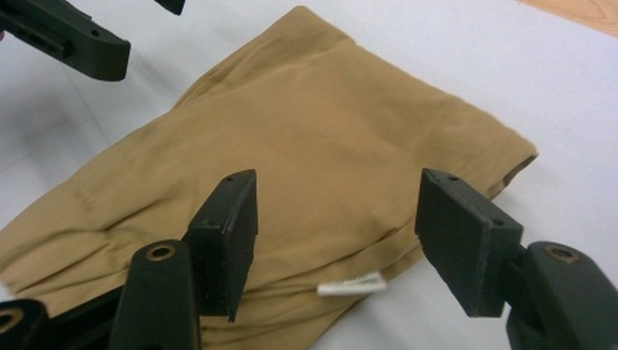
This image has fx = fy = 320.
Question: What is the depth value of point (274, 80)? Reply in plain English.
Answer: About 8.2 inches from the camera.

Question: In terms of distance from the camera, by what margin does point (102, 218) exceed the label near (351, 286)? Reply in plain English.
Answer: About 1.1 inches further away.

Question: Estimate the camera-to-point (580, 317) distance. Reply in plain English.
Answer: It's about 2.0 inches away.

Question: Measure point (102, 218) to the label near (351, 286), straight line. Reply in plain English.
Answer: Estimated: 5.4 inches.

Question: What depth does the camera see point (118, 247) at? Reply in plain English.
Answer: Maybe 6.6 inches.

